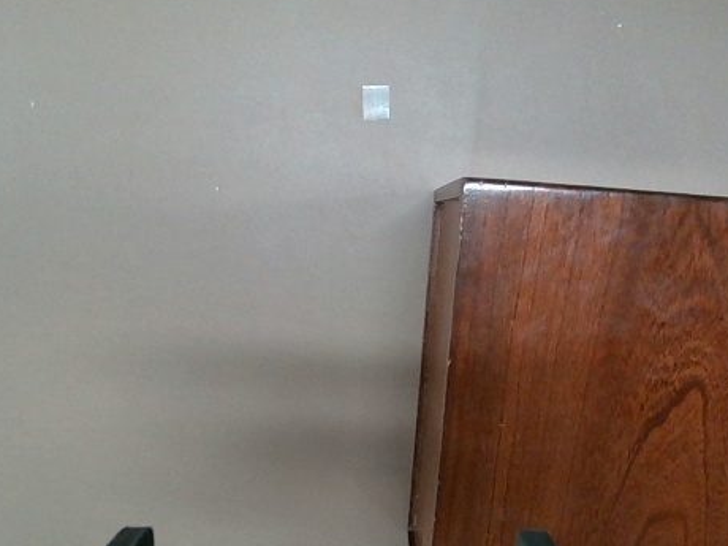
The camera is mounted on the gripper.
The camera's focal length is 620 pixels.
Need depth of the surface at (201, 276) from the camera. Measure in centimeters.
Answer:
I'd say 58.7 centimeters.
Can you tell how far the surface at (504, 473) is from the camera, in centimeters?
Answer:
I'd estimate 38.4 centimeters.
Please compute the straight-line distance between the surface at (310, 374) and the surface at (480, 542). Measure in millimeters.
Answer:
It's about 253 millimeters.
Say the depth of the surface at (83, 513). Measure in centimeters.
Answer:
Maybe 61.0 centimeters.
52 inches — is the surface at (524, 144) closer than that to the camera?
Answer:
Yes
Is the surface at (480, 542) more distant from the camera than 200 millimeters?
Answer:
Yes
